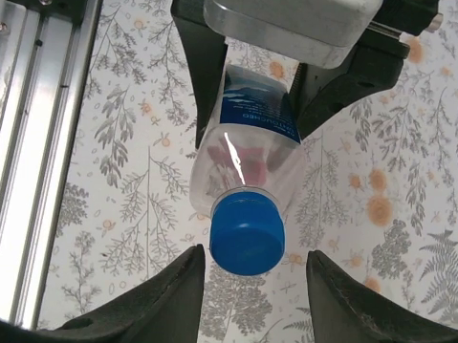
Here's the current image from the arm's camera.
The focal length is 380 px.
Question: Please estimate the fingertips' distance from the blue cap. Reply in plain English.
Answer: approx 9 millimeters

Question: find the forward offset of the bottle from the fingertips along the gripper's axis
Reply in plain English.
Answer: Approximately 37 millimeters.

